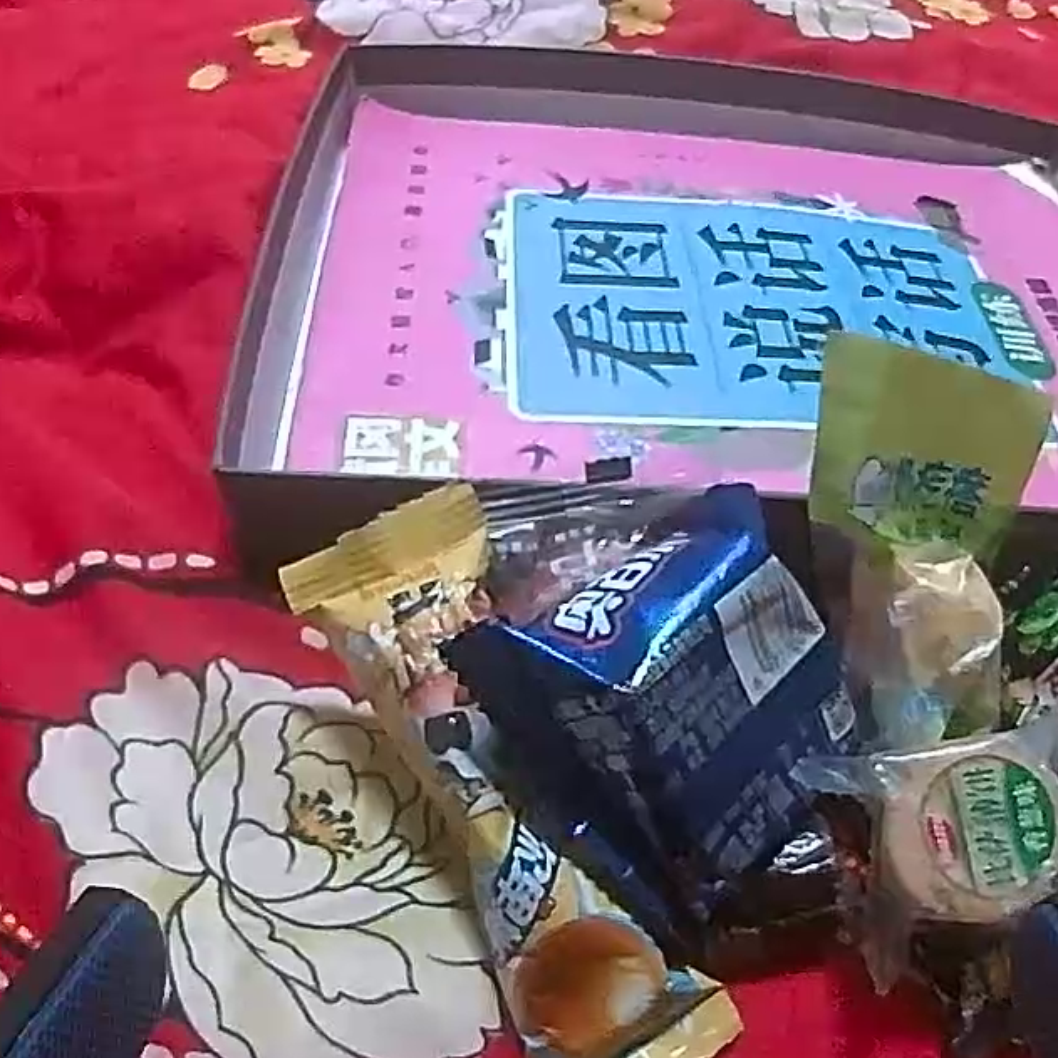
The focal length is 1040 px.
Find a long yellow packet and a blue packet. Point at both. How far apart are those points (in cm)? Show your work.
Long yellow packet: pixel (614, 1025), depth ~ 17.1 cm
Blue packet: pixel (661, 700), depth ~ 16.6 cm
Gap in the image plane ~ 5.9 cm
Depth gap = 17.1 - 16.6 = 0.5 cm
Total distance = sqrt(gap in the image plane**2 + depth gap**2) = sqrt(5.9**2 + 0.5**2) = 5.9 cm
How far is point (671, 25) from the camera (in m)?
0.42
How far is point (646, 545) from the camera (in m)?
0.19
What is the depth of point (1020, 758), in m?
0.17
